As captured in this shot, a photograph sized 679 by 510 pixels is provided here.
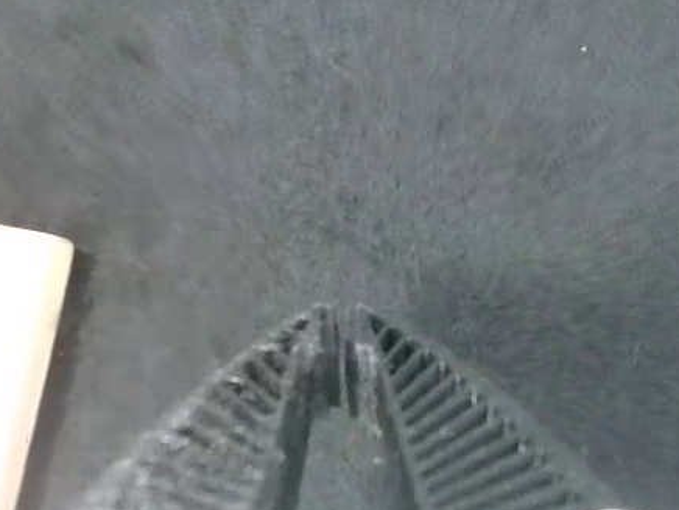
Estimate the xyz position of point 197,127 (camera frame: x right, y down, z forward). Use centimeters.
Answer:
(-3.2, -2.9, 16.2)

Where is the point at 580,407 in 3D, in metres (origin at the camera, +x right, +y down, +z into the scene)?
(0.052, 0.033, 0.151)

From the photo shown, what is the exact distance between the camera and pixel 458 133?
0.158 meters

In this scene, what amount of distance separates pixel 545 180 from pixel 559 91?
0.021m

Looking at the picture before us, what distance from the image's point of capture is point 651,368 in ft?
0.496

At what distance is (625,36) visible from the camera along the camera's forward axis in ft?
0.521

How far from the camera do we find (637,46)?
0.159m

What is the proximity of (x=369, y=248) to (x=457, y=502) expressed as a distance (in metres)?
0.078

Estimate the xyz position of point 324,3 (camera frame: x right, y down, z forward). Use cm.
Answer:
(-0.3, -5.8, 16.3)

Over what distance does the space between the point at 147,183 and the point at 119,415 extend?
5.0 centimetres

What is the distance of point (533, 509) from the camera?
3.34 inches

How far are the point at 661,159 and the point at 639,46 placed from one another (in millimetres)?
27

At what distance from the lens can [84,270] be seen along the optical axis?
16.0 centimetres

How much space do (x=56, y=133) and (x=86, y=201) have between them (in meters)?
0.017

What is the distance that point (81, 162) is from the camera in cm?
16.2

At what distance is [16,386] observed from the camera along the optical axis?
151 mm

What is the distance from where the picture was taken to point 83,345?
0.518ft

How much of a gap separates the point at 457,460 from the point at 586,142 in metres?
0.092
